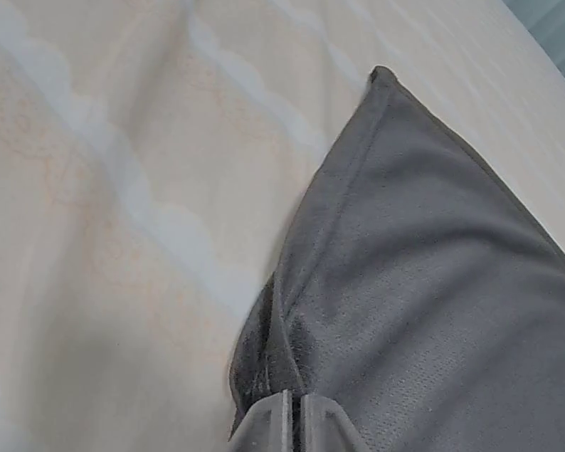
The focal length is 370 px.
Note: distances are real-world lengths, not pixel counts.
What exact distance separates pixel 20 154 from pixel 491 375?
0.669 ft

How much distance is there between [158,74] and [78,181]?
5.6 cm

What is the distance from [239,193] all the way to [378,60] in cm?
16.4

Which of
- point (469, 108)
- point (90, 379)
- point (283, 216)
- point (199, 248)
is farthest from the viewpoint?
point (469, 108)

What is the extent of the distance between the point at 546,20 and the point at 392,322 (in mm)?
1551

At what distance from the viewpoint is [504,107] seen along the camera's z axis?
34.6 cm

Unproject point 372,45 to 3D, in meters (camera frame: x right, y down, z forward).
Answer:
(0.062, -0.126, 0.237)

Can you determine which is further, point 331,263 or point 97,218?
point 331,263

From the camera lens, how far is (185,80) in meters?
0.14

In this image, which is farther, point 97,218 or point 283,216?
point 283,216

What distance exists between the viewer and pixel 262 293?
117 mm

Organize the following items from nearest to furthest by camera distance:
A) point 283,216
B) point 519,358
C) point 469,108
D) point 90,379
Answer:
point 90,379 < point 283,216 < point 519,358 < point 469,108

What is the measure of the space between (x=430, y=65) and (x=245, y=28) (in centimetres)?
18.0

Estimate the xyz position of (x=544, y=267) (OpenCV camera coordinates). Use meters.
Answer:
(0.183, 0.031, 0.224)

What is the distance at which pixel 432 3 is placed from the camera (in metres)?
0.38

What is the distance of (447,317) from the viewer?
0.15m

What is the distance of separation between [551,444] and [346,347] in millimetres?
151

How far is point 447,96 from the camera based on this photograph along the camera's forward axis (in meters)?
0.27

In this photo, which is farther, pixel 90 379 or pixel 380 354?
pixel 380 354

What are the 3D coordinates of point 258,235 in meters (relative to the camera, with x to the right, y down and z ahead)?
(-0.008, 0.003, 0.128)

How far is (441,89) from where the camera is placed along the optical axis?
26.9 cm

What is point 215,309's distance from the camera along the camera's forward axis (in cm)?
10.8

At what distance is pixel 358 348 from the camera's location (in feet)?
0.39
